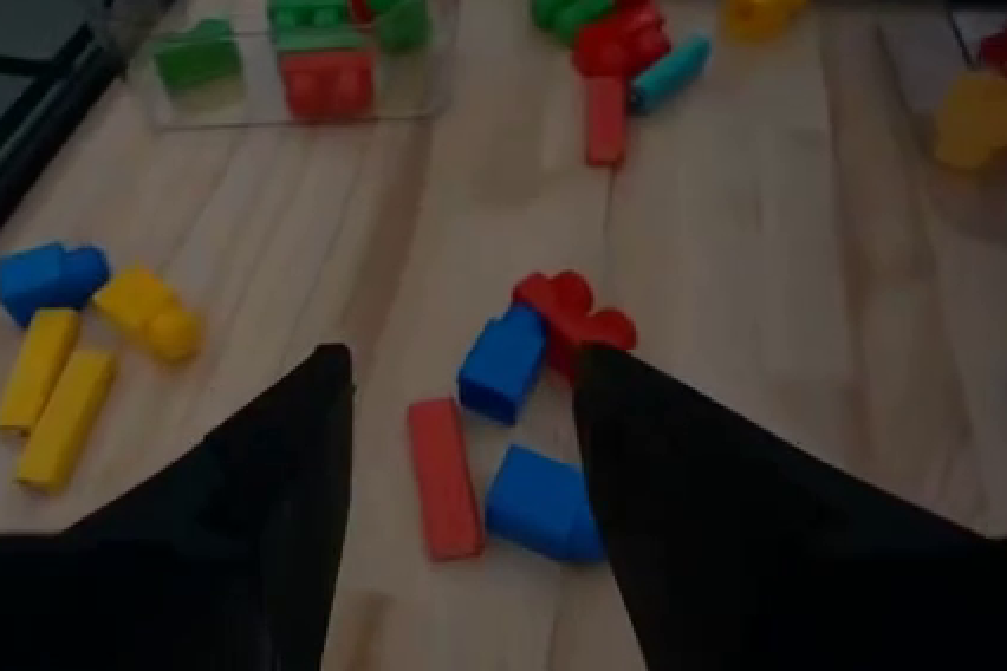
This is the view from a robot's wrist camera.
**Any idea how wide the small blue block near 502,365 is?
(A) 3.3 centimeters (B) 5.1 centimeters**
A

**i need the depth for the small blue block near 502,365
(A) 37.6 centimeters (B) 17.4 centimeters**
A

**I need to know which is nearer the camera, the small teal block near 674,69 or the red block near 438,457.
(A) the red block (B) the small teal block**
A

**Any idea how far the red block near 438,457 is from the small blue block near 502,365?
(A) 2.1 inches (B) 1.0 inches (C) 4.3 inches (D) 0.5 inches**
A

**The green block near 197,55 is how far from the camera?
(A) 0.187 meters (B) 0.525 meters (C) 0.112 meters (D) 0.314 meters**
B

